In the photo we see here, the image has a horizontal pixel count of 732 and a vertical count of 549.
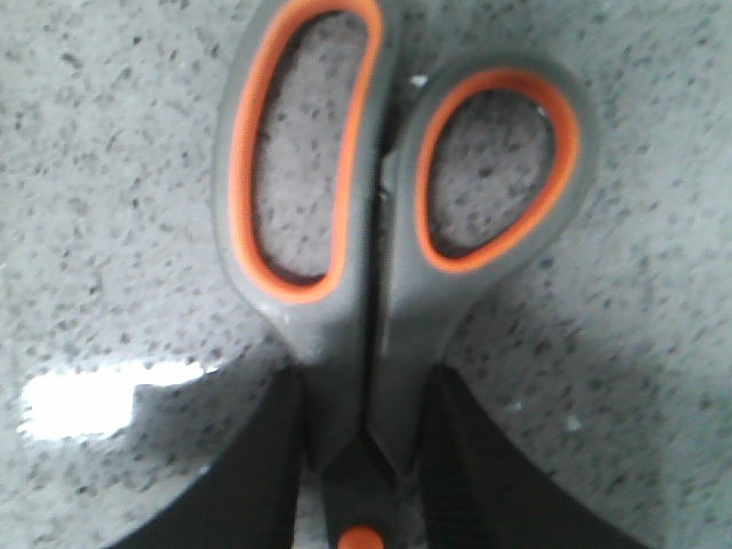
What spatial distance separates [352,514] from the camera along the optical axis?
0.110m

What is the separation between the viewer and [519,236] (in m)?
0.118

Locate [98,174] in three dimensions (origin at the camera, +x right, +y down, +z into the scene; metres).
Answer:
(-0.060, -0.020, 0.125)

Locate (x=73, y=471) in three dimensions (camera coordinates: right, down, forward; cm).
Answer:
(-6.6, 4.7, 12.6)

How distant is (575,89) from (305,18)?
0.061 meters

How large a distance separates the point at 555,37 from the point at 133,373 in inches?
4.73

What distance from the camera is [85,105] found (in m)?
0.125

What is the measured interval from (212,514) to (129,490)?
71mm

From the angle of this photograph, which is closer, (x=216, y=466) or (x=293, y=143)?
(x=216, y=466)

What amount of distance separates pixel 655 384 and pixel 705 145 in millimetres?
55

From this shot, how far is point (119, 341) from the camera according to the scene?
0.412 ft

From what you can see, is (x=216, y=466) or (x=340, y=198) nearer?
(x=216, y=466)

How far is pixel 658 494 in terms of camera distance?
5.05 inches

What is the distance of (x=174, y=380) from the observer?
12.6cm

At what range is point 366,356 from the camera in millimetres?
113

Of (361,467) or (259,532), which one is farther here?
(361,467)

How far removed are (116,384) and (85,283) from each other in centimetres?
2.4

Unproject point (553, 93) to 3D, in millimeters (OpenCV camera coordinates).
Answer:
(39, -36, 119)

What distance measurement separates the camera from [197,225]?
0.125 metres

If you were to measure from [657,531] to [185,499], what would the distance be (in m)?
0.110

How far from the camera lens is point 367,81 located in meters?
0.118
